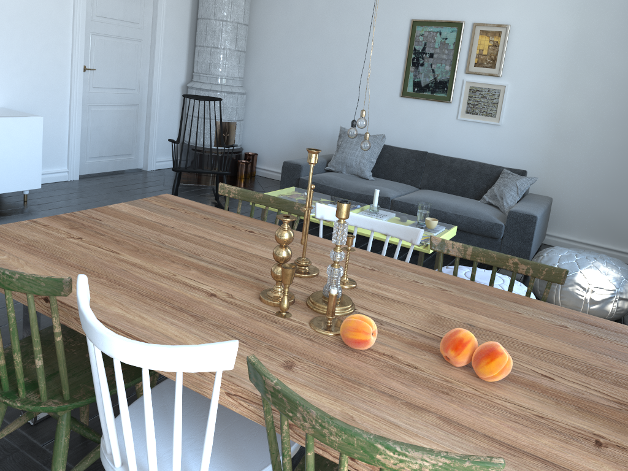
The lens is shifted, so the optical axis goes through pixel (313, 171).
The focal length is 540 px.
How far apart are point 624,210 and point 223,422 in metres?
4.63

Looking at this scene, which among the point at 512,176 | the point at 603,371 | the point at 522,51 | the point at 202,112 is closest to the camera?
the point at 603,371

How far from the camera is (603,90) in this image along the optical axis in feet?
16.0

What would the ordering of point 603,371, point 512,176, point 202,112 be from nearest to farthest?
point 603,371 → point 512,176 → point 202,112

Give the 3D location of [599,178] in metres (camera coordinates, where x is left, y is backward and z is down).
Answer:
(-2.62, -4.95, 0.07)

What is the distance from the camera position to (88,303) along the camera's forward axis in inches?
45.1

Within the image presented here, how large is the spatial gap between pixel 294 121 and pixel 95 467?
5027 mm

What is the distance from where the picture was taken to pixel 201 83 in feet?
20.9

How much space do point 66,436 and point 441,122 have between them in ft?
15.7

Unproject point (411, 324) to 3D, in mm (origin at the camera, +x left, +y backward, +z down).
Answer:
(-266, -1479, 421)

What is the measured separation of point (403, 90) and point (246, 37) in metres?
2.06

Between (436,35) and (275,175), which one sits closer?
(436,35)

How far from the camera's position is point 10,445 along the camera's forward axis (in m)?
1.82

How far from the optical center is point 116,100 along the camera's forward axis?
5858mm

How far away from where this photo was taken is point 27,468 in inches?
68.2

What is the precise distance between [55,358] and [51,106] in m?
4.14

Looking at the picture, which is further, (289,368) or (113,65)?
(113,65)

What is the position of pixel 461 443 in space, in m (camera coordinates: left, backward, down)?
(-0.27, -1.00, 0.50)

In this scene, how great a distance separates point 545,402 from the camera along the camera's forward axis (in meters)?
1.18

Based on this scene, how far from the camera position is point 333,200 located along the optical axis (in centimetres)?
1260

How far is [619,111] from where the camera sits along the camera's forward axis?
4.82m

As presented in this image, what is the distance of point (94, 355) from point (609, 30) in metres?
5.05

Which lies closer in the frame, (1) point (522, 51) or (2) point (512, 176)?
(2) point (512, 176)
